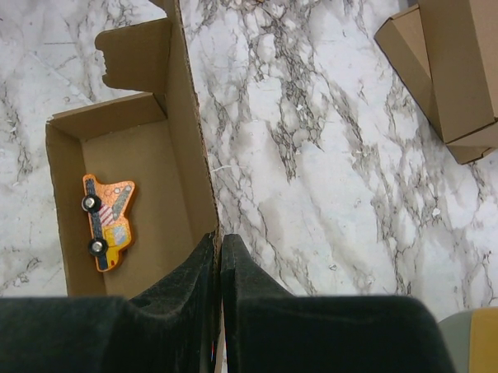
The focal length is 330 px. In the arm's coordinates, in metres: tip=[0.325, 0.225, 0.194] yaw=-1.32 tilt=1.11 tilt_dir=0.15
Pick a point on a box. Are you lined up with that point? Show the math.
Box: pixel (400, 37)
Going straight down, the gripper lands at: (190, 257)
Error right in the image ≈ 0.244 m
Error up in the image ≈ 0.260 m
Image right, in the arm's axes = (cos(yaw), sin(yaw)) = (cos(-1.32), sin(-1.32)) = (0.248, -0.969)
Image up, in the arm's axes = (-sin(yaw), cos(yaw)) = (0.969, 0.248)
Move = error right × image right + error up × image up = 0.244 × (0.248, -0.969) + 0.260 × (0.969, 0.248) = (0.312, -0.172) m
Goal = tip + move = (0.325, 0.225) + (0.312, -0.172) = (0.637, 0.053) m
Length of the move = √(0.312² + (-0.172)²) = 0.356 m
Lined up (within 0.02 m)? 0.356 ≥ 0.02, so no
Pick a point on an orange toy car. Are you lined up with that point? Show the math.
Orange toy car: pixel (106, 201)
Going straight down, the gripper lands at: (190, 257)
Error right in the image ≈ -0.077 m
Error up in the image ≈ 0.049 m
Image right, in the arm's axes = (cos(yaw), sin(yaw)) = (cos(-1.32), sin(-1.32)) = (0.248, -0.969)
Image up, in the arm's axes = (-sin(yaw), cos(yaw)) = (0.969, 0.248)
Move = error right × image right + error up × image up = -0.077 × (0.248, -0.969) + 0.049 × (0.969, 0.248) = (0.028, 0.087) m
Goal = tip + move = (0.325, 0.225) + (0.028, 0.087) = (0.353, 0.312) m
Length of the move = √(0.028² + 0.087²) = 0.091 m
Lined up (within 0.02 m)? 0.091 ≥ 0.02, so no
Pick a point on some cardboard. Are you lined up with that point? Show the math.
Cardboard: pixel (141, 137)
Going straight down, the gripper lands at: (190, 257)
Error right in the image ≈ -0.052 m
Error up in the image ≈ 0.116 m
Image right, in the arm's axes = (cos(yaw), sin(yaw)) = (cos(-1.32), sin(-1.32)) = (0.248, -0.969)
Image up, in the arm's axes = (-sin(yaw), cos(yaw)) = (0.969, 0.248)
Move = error right × image right + error up × image up = -0.052 × (0.248, -0.969) + 0.116 × (0.969, 0.248) = (0.100, 0.079) m
Goal = tip + move = (0.325, 0.225) + (0.100, 0.079) = (0.425, 0.304) m
Length of the move = √(0.100² + 0.079²) = 0.127 m
Lined up (within 0.02 m)? 0.127 ≥ 0.02, so no
